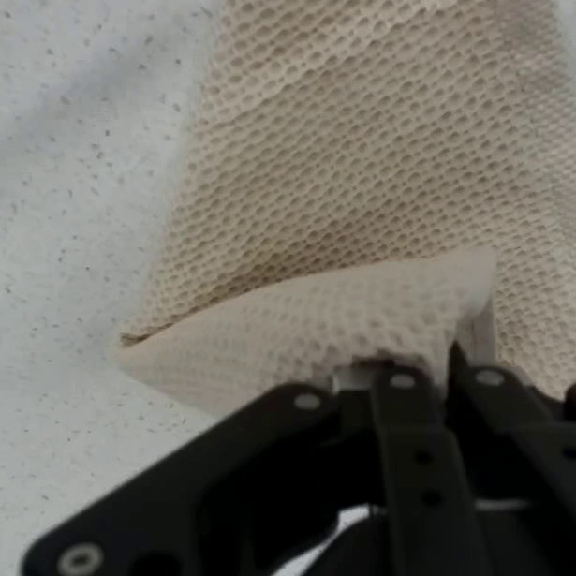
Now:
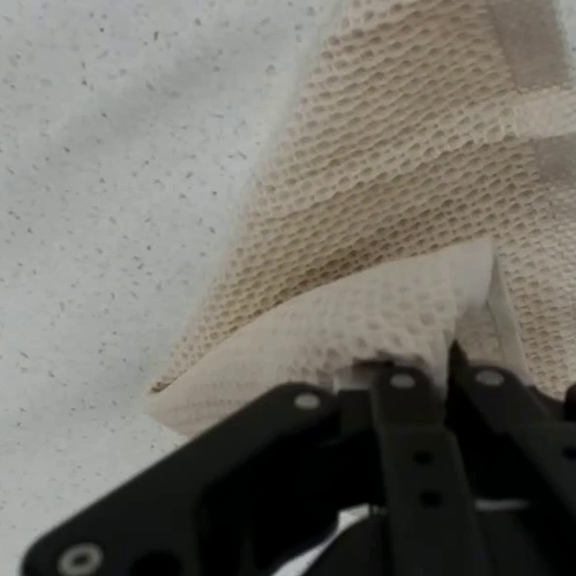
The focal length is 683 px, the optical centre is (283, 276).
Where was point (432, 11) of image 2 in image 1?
out of view
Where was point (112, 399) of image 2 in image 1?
[78, 316]
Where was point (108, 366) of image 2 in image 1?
[70, 279]
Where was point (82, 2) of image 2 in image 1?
out of view
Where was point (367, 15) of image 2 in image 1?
out of view
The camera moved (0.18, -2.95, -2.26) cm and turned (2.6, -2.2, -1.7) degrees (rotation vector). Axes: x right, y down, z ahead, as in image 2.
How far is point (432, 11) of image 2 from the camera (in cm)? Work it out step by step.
Same point in image 1: out of view, so can't triangulate
Depth by eye ≈ 20.5 cm
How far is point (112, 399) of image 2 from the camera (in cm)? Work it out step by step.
Same point in image 1: (78, 316)
Lens distortion: small
Without the rotation = (78, 316) rotated by (-2.6, 2.2, 1.7) degrees = (104, 341)
Shift in y = 341 - 399 = -58 px
Pixels from centre = 341 - 276 = 65 px
Depth = (focal length * move down - pixels from centre * move ahead) / shift = (683 * (-2.95) - 65 * (-2.26)) / (-58) = (-2014.85 - (-146.9)) / (-58) = -1867.95 / (-58) = 32.2 cm
